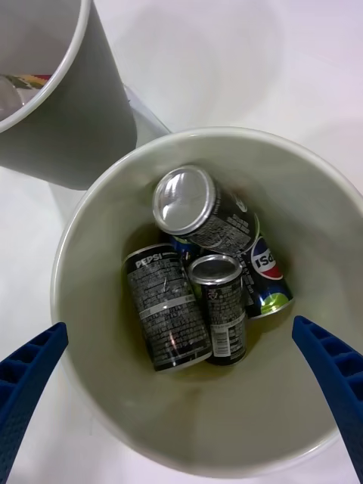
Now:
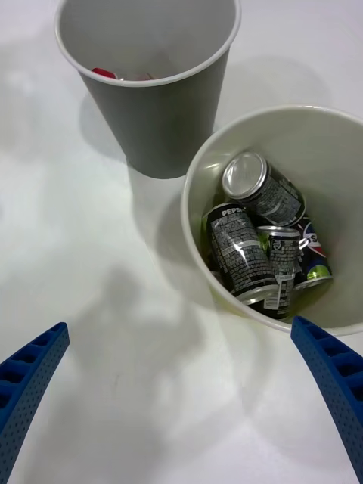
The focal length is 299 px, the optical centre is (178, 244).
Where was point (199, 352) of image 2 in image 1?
hidden
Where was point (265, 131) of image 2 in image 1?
[159, 166]
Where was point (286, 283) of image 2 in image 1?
[235, 328]
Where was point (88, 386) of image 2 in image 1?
[65, 432]
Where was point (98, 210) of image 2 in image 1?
[30, 242]
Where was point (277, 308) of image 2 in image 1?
[229, 354]
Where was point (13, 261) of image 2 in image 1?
out of view
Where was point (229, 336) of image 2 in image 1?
hidden
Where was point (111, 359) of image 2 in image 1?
[81, 402]
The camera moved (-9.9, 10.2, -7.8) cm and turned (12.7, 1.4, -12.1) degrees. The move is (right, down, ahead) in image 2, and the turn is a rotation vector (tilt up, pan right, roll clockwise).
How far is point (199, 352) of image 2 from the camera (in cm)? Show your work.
Same point in image 1: hidden, so can't triangulate
Estimated depth ≈ 42.4 cm
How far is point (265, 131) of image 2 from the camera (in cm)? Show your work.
Same point in image 1: (159, 166)
Lens distortion: small
Corrected for the turn = (159, 166) rotated by (-12.7, -1.4, 12.1) degrees = (162, 231)
Shift in x = 162 - 265 = -103 px
Pixels from centre = 162 - 178 = -16 px
Depth = (focal length · move right - pixels from centre · move ahead) / shift = (299 · (-9.9) - (-16) · (-7.8)) / (-103) = (-2960.1 - 124.8) / (-103) = -3084.9 / (-103) = 30.0 cm
